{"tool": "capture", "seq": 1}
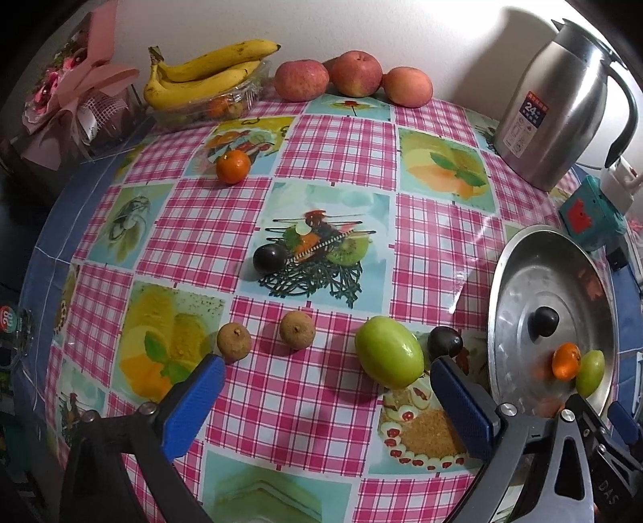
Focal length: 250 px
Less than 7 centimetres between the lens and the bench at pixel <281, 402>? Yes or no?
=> No.
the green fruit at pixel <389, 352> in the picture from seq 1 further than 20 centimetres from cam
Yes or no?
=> No.
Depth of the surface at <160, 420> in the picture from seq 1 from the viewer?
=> Approx. 5.8 centimetres.
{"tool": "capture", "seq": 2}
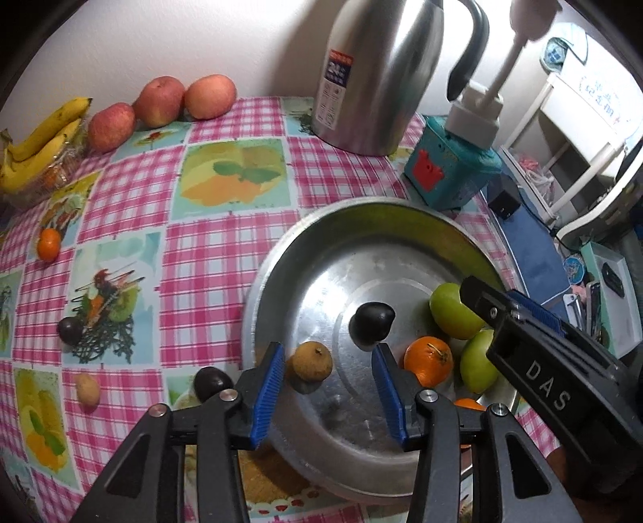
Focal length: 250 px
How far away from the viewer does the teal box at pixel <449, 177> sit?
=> Approx. 20.6 centimetres.
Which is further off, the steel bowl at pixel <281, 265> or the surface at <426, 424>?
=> The steel bowl at pixel <281, 265>.
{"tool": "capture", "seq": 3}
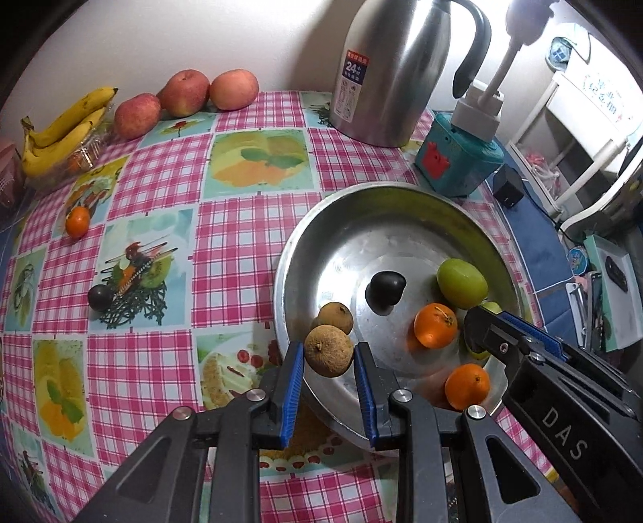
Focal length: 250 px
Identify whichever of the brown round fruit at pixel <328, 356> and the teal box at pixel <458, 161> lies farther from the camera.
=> The teal box.
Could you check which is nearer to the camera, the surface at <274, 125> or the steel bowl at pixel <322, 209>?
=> The steel bowl at pixel <322, 209>.
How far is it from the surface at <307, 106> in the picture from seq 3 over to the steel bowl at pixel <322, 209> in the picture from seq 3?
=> Approx. 24.4 centimetres.
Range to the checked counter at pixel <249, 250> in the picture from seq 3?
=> Approx. 20.3 centimetres.
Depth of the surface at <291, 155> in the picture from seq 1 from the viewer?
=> Approx. 24.1 centimetres.
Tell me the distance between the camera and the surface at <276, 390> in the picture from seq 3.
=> Approx. 8.2 centimetres.
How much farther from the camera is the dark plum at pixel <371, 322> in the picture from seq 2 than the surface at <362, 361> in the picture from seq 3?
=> 6.1 centimetres.
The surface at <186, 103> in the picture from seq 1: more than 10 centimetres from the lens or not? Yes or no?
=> Yes.
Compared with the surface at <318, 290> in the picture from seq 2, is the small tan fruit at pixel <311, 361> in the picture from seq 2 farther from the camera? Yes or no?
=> No.
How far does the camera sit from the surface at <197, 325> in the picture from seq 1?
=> Approx. 18.3 centimetres.
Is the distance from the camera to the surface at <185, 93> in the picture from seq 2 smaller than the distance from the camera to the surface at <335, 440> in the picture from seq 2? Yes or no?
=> No.
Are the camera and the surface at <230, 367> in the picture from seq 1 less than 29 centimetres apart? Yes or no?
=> Yes.
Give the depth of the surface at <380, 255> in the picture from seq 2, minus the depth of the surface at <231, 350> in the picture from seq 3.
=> 3.8 centimetres.
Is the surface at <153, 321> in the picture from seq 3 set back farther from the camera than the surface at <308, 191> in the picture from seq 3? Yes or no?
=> No.
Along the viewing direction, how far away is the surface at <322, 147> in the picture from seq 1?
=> Approx. 24.3 centimetres.
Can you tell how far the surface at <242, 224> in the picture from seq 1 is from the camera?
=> Approx. 21.4 centimetres.
